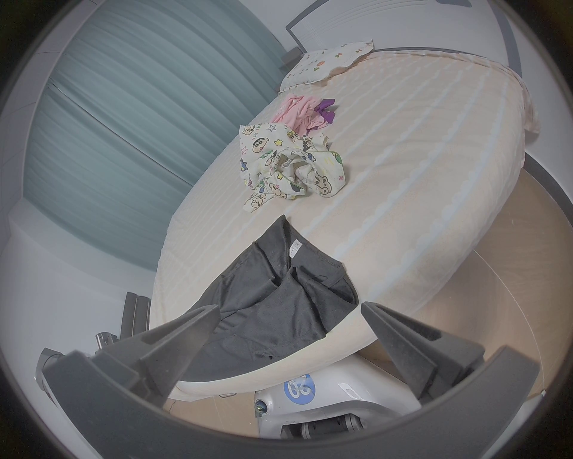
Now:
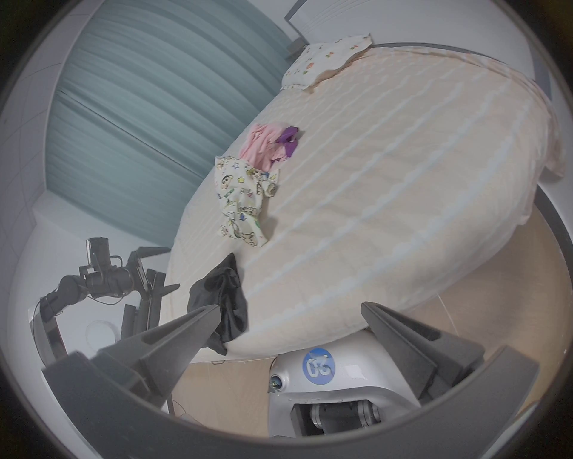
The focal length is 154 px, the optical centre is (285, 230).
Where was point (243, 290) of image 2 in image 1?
[325, 252]
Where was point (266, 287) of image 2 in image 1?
[373, 229]
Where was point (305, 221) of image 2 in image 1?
[391, 155]
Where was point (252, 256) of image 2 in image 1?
[324, 208]
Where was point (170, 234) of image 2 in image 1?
[153, 252]
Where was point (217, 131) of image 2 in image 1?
[210, 135]
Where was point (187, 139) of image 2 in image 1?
[178, 143]
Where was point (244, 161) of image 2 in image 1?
[282, 124]
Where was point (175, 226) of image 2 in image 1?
[159, 242]
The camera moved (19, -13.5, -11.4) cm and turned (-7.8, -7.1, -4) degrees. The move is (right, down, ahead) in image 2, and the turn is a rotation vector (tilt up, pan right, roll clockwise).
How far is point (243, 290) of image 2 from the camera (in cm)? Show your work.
Match in image 1: (325, 252)
Lens distortion: small
Corrected for the turn = (325, 252) rotated by (7.8, 7.1, 4) degrees = (345, 235)
Shift in x = 345 − 243 = 102 px
Pixels from centre = 345 − 285 = 60 px
Depth = (focal length × move right − pixels from centre × move ahead) ÷ shift = (154 × 19 − 60 × (-11.4)) ÷ 102 = (2926 − (-684)) ÷ 102 = 3610 ÷ 102 = 35.4 cm
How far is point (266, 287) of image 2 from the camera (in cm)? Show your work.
Match in image 1: (373, 229)
Lens distortion: too large to triangulate
Depth ≈ 30.0 cm
